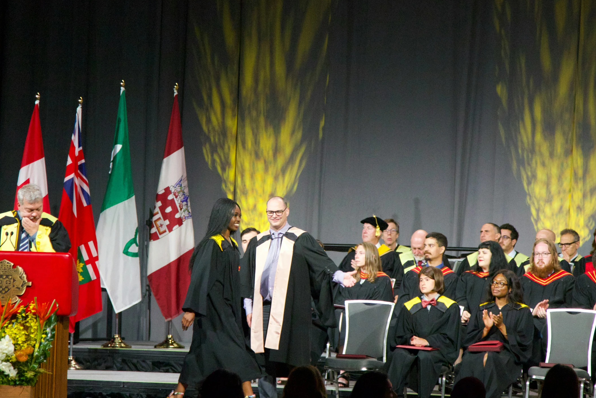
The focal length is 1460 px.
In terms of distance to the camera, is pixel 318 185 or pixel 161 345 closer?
pixel 161 345

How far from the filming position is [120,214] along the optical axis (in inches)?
576

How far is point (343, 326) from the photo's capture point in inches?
493

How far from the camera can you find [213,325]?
404 inches

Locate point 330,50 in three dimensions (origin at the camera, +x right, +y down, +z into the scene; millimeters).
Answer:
(402, -1845, 18226)

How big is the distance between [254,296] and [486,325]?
1.81 m

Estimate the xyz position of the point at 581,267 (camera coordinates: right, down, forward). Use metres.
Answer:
(2.74, 0.66, 14.13)

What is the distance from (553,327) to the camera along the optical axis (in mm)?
11058

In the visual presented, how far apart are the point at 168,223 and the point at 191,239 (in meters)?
0.29

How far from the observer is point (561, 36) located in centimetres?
1751

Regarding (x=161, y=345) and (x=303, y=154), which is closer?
(x=161, y=345)

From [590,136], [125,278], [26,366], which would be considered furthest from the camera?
[590,136]

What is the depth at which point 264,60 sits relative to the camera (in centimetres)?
1836

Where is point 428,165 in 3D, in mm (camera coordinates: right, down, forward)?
(1613, -421, 18128)

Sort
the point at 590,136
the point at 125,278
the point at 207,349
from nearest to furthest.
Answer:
1. the point at 207,349
2. the point at 125,278
3. the point at 590,136

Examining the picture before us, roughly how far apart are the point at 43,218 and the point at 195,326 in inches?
52.5

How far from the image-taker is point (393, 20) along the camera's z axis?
1823 centimetres

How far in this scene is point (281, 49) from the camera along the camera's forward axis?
60.1 ft

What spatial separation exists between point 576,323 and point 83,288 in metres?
4.94

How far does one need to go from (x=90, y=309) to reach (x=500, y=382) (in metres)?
4.44

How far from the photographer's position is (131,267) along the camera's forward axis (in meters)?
14.6

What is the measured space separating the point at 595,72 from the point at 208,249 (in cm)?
837

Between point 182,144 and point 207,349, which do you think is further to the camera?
point 182,144
